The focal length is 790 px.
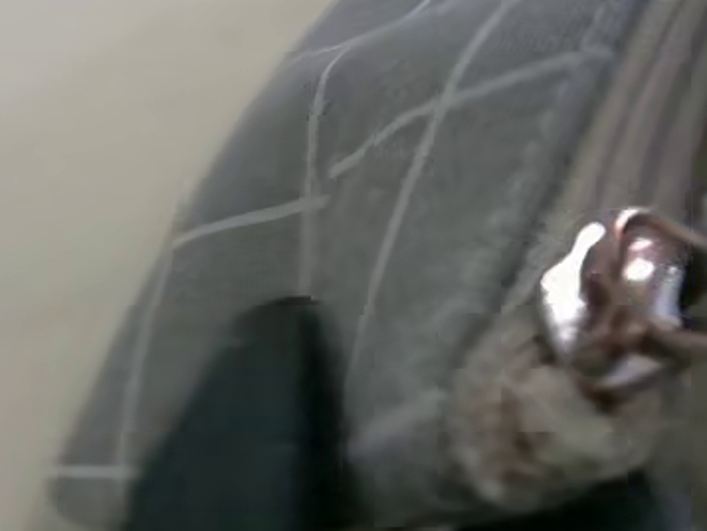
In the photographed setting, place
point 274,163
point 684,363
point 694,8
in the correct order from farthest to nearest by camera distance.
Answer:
point 274,163
point 694,8
point 684,363

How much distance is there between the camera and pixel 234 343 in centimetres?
7.6

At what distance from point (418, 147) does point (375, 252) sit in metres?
0.016

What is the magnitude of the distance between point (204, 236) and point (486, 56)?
5.7 cm

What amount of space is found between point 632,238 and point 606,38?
30 mm

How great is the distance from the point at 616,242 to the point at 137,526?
0.046 meters

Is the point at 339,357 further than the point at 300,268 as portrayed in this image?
No

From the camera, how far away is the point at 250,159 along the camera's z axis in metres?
0.135

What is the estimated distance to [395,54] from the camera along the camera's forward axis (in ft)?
0.389

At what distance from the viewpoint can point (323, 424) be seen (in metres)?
0.069

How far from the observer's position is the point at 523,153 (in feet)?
0.257

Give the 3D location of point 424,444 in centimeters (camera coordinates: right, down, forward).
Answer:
(0.6, 1.5, 6.3)

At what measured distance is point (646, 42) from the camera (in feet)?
0.275

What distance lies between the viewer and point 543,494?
6.1 centimetres

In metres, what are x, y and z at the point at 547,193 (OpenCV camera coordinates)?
(0.018, -0.007, 0.073)

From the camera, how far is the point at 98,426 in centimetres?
12.6

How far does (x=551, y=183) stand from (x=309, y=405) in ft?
0.100

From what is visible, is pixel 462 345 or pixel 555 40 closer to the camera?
pixel 462 345

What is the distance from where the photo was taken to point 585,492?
61 millimetres

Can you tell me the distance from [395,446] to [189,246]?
77mm

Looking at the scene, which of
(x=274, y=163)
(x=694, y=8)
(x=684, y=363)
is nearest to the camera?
(x=684, y=363)

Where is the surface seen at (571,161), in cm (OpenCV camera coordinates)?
(2.0, -1.0, 7.5)

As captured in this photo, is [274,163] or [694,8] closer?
[694,8]
